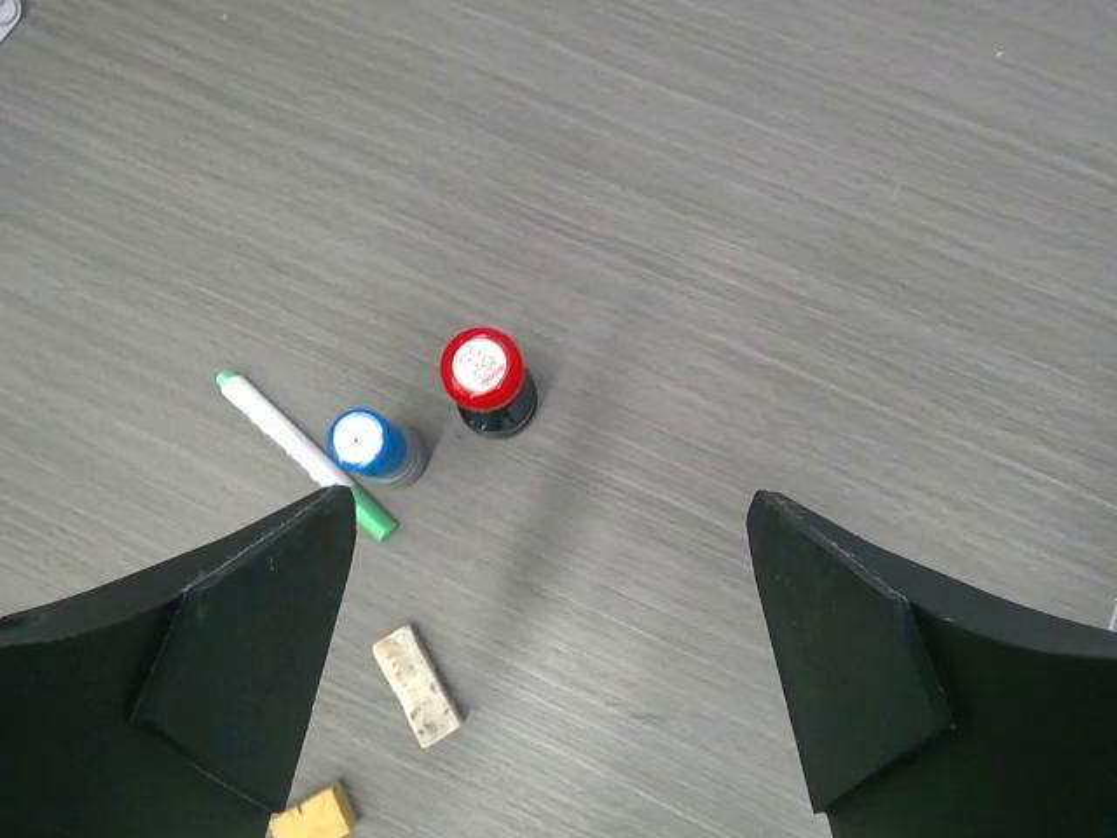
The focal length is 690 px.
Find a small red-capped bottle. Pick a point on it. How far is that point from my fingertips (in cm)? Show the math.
Where the fingertips would meet: pixel (548, 500), depth ≈ 14.9 cm
Small red-capped bottle: pixel (486, 376), depth ≈ 28.5 cm
Ahead = object depth - fingertip depth = 28.5 - 14.9 = 13.6 cm
Right of the fingertips ≈ -2.8 cm
Down from the fingertips ≈ -3.5 cm
Distance = sqrt(ahead^2 + right^2 + down^2) = sqrt(13.6^2 + (-2.8)^2 + (-3.5)^2) = 14.3 cm
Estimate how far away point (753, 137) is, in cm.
38.5
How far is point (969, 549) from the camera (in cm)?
34.2
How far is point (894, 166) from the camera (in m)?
0.381
